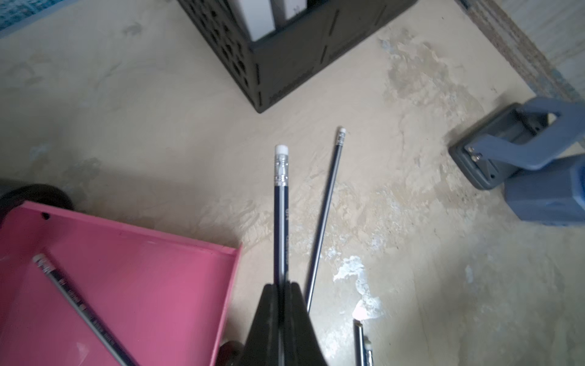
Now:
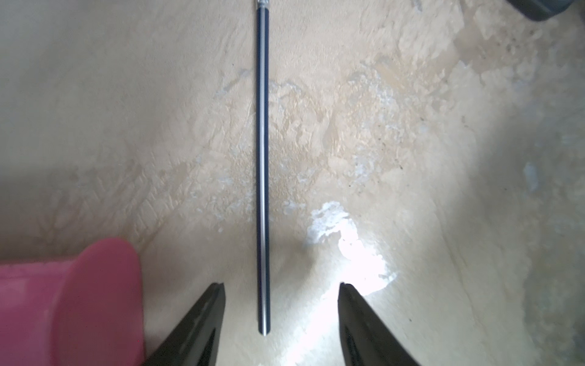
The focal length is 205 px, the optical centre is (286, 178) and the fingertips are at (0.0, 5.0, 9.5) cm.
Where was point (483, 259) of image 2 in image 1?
[437, 317]
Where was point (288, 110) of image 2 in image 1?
[341, 198]
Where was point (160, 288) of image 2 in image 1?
[245, 279]
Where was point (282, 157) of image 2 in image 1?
[333, 223]
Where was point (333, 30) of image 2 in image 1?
[373, 163]
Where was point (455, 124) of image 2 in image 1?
[430, 232]
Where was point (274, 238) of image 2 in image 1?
[319, 268]
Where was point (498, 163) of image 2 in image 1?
[451, 261]
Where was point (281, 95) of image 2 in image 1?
[339, 189]
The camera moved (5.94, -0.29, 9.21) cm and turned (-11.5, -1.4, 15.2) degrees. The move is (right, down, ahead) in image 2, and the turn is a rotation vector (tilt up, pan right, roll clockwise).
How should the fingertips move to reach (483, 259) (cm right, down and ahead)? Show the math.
Match in image 1: (437, 317)
Lens distortion: small, but non-square pixels can throw off triangulation
Estimated depth ≈ 12.1 cm
Right of the camera ≈ 11.7 cm
Down from the camera ≈ 4.5 cm
Offset = (right, down, depth) − fingertips = (11.7, 4.5, 12.1) − (0.0, 5.0, 9.5) = (11.7, -0.5, 2.6) cm
If I closed now, would that point be between the fingertips? no
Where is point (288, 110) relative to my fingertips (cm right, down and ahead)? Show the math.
Match in image 1: (341, 198)
Lens distortion: small
Corrected for the turn = (341, 198) rotated by (11.5, 1.4, -15.2) degrees = (345, 141)
Shift in x = 345 − 288 = 57 px
Pixels from centre = 345 − 286 = 59 px
Depth = (focal length × move right − pixels from centre × move ahead) ÷ shift = (205 × 5.94 − 59 × 9.21) ÷ 57 = (1217.7 − 543.39) ÷ 57 = 674.31 ÷ 57 = 11.8 cm
Right of the camera ≈ 0.1 cm
Down from the camera ≈ -3.7 cm
Offset = (right, down, depth) − fingertips = (0.1, -3.7, 11.8) − (0.0, 5.0, 9.5) = (0.1, -8.7, 2.3) cm
If I closed now, would that point be between the fingertips? no
